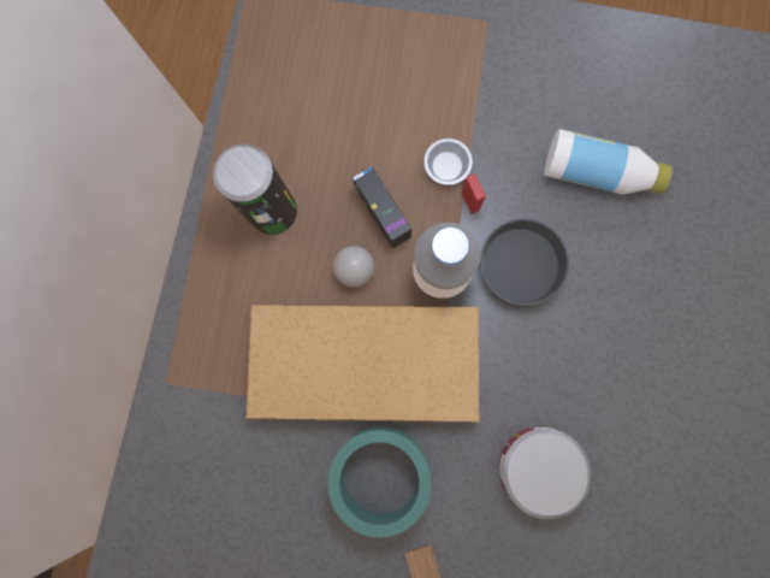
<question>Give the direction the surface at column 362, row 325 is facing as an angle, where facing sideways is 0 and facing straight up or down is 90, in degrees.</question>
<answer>90</answer>
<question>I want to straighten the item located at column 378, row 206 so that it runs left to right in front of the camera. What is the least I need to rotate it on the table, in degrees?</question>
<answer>59</answer>
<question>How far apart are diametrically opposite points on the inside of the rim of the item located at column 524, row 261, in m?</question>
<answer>0.09</answer>
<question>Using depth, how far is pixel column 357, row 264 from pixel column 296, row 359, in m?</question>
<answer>0.11</answer>
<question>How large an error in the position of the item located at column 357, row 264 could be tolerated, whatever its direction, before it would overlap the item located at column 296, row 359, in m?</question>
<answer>0.02</answer>
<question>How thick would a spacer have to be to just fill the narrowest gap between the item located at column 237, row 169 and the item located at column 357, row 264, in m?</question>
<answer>0.06</answer>
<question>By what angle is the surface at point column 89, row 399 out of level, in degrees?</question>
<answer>90</answer>
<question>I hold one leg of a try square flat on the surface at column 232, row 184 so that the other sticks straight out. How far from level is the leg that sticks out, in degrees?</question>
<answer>90</answer>
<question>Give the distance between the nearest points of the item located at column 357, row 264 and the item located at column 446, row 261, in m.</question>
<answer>0.04</answer>
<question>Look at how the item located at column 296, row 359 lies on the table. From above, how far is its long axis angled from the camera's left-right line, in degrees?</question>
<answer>1</answer>
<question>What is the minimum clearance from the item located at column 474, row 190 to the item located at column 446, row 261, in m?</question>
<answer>0.04</answer>
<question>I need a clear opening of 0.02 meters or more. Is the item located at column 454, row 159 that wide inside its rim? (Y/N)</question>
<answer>Y</answer>
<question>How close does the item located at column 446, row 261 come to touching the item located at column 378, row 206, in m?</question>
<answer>0.02</answer>
